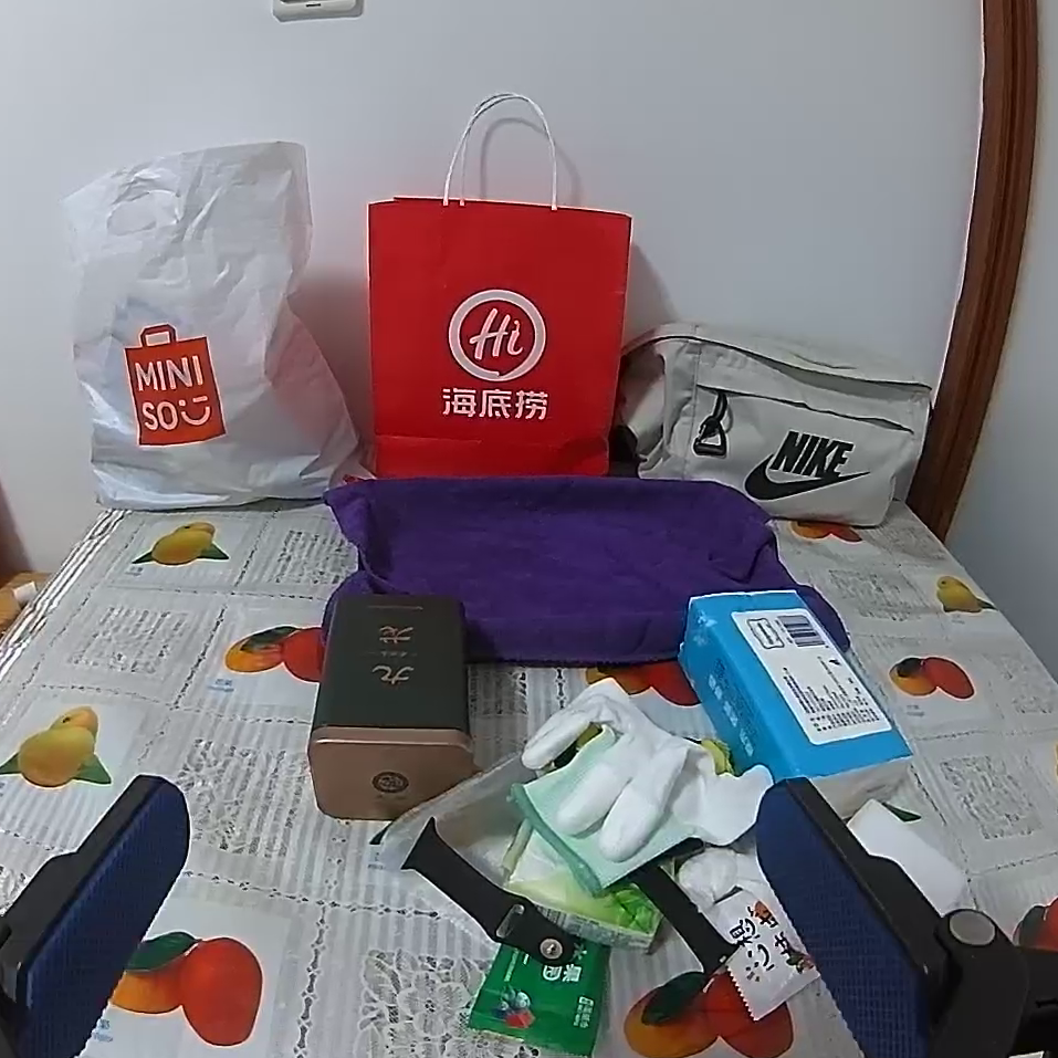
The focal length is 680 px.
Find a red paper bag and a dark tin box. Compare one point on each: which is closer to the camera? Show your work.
Red paper bag: at (498, 342), depth ≈ 57.4 cm
Dark tin box: at (387, 706), depth ≈ 33.2 cm
Compare the depths: 33.2 < 57.4
Closer to the camera: dark tin box
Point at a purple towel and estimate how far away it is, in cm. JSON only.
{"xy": [553, 563], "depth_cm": 54.9}
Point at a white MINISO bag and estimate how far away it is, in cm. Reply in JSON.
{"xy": [199, 353], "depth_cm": 48.8}
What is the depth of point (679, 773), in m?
0.307
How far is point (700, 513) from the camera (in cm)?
61.0
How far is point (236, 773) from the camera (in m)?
0.363
